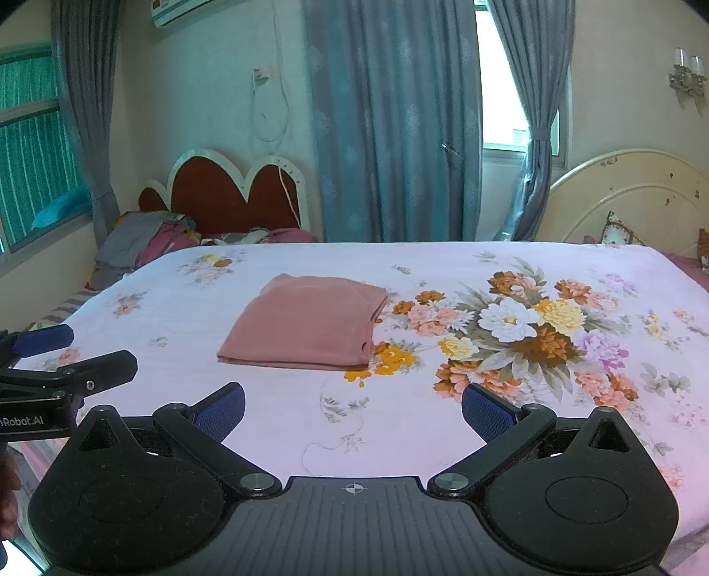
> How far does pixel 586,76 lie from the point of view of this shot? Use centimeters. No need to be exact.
106 centimeters
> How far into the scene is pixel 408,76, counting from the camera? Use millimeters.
1283 millimeters
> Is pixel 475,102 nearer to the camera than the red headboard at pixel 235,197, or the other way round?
Pixel 475,102
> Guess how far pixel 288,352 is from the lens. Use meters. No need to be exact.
0.50 meters
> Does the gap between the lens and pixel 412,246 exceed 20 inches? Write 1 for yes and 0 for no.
1
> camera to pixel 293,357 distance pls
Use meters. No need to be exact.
0.50 meters
